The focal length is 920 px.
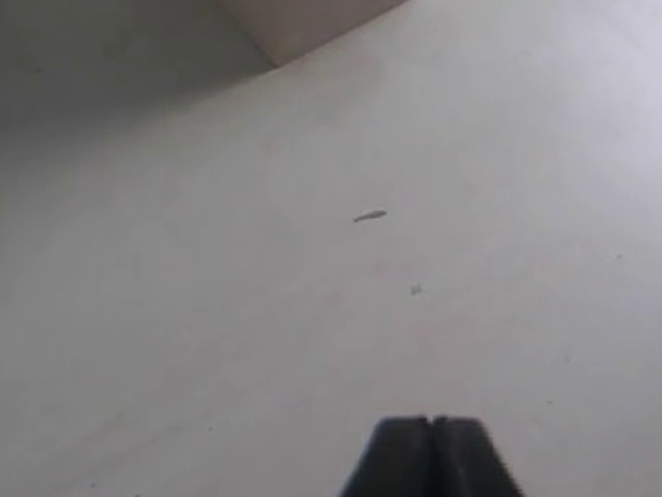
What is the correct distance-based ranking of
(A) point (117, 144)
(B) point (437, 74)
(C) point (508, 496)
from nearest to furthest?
(C) point (508, 496), (A) point (117, 144), (B) point (437, 74)

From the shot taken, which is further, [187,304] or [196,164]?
[196,164]

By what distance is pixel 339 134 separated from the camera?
351 millimetres

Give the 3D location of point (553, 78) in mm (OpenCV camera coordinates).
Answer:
(97, -74, 394)

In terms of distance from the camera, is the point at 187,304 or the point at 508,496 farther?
the point at 187,304

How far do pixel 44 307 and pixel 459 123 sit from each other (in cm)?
17.1

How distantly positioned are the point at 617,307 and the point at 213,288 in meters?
0.157

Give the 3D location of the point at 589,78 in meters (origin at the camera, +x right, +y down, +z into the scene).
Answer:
(0.114, -0.075, 0.400)

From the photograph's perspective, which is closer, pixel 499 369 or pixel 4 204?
pixel 4 204

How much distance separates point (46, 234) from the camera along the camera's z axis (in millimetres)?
305

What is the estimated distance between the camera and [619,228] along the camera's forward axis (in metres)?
0.371

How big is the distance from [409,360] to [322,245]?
51mm

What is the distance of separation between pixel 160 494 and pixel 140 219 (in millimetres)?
90

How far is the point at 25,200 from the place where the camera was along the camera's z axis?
30.8 cm

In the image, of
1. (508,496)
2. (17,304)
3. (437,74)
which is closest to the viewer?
(508,496)

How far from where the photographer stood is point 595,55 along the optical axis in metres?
0.407

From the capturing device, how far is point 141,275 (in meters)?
0.308

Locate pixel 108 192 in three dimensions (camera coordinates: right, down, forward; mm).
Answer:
(-73, -18, 317)

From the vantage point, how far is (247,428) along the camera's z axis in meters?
0.297

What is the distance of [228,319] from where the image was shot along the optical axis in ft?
1.016

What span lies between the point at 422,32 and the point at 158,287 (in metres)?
0.158

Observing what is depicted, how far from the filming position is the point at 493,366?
32.9cm

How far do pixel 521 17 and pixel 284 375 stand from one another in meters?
0.199
